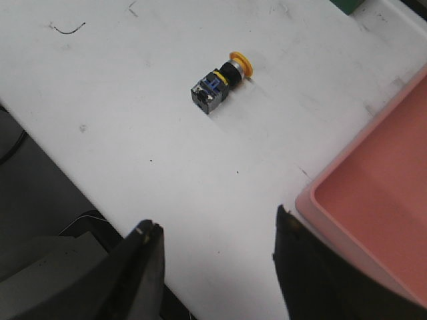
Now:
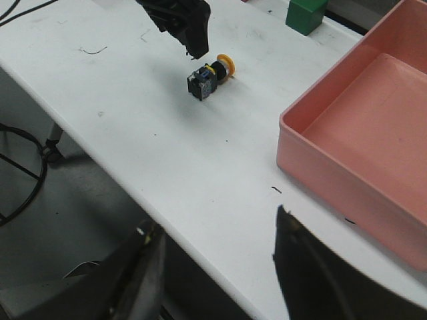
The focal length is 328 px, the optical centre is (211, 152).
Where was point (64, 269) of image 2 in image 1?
[63, 215]
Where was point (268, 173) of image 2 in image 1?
hidden
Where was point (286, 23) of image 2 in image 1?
out of view
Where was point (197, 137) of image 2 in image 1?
[203, 165]
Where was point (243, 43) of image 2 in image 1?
[264, 22]
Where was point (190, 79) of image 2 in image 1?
[195, 91]
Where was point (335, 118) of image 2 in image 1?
[372, 147]
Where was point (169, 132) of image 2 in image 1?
[169, 158]
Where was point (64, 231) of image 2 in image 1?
[59, 177]
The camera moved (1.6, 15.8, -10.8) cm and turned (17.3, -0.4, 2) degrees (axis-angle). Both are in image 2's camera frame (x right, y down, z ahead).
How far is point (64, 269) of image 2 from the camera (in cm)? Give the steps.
Same point in image 1: (63, 215)
Lens distortion: small
Corrected for the turn = (63, 215) rotated by (-17.3, 0.4, -2) degrees = (53, 333)
Disparity in y = 333 − 269 = 64 px
Pixels from centre = 333 − 152 = 181 px
Depth = (focal length × move down − pixels from centre × move ahead) / disparity = (328 × 15.8 − 181 × (-10.8)) / 64 = (5182.4 − (-1954.8)) / 64 = 7137.2 / 64 = 111.5 cm
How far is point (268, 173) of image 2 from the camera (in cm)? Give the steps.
Same point in image 1: hidden, so can't triangulate
Estimated depth ≈ 45.1 cm
